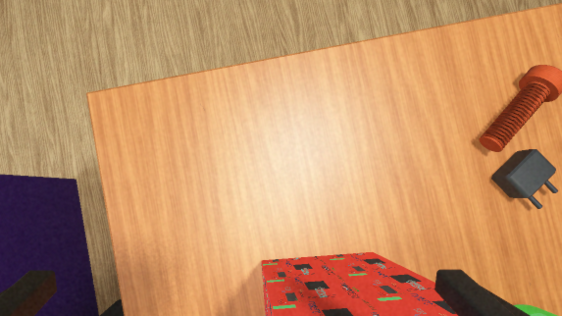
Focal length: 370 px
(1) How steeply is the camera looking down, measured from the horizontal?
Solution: 83 deg
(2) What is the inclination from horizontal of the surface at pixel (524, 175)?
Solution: 0 deg
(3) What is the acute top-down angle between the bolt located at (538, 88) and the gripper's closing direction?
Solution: 48 deg
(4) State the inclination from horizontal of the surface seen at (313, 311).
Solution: 90 deg
